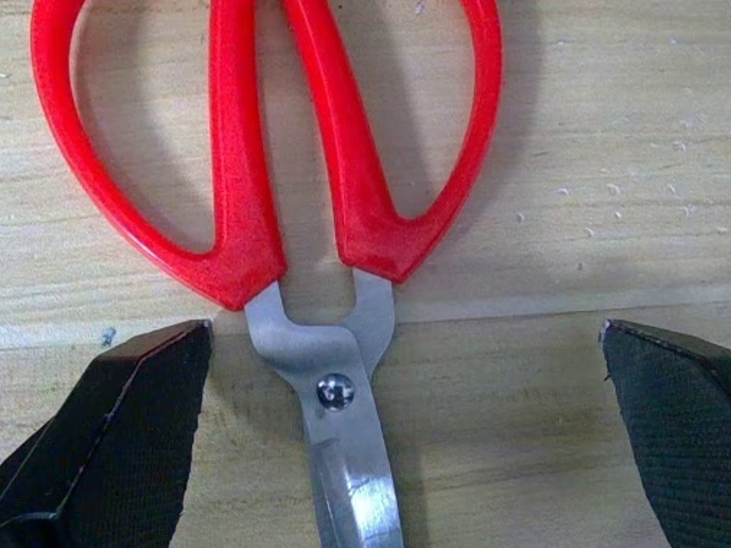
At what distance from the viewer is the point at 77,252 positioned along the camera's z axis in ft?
0.349

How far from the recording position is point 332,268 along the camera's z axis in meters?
0.110

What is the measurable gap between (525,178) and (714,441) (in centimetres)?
6.3

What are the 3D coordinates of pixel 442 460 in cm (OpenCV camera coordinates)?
(1.5, 3.5, 10.7)

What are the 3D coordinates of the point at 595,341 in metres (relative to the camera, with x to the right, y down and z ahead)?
(0.047, 0.014, 0.115)

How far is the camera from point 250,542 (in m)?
0.100

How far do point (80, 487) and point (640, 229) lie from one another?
11.2 centimetres

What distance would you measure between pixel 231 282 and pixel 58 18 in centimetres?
6.0

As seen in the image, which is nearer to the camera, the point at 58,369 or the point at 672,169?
the point at 58,369

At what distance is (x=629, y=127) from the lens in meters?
0.124

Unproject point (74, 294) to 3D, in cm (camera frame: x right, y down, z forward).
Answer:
(-5.5, 0.4, 10.5)

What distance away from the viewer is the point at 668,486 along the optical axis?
0.084 metres

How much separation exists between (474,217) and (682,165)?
0.049 m

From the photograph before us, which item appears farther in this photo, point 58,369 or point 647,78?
point 647,78

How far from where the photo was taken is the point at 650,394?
0.089 m

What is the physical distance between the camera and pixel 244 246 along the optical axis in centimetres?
10.3

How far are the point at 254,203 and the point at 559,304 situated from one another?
0.064 m

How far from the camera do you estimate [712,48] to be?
0.427 feet

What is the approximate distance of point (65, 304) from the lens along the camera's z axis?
10.5cm

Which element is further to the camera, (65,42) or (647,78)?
(647,78)
